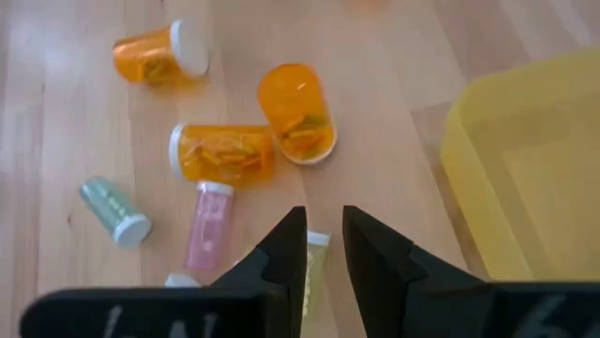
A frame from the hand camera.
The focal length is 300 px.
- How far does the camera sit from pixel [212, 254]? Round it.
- About 22 cm.
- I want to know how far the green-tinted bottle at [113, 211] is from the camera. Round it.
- About 23 cm.
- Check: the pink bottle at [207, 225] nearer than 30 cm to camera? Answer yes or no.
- Yes
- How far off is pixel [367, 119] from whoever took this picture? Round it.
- The depth is 23 cm.
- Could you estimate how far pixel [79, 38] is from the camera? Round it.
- Roughly 31 cm from the viewpoint.
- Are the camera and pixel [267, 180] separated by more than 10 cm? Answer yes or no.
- Yes
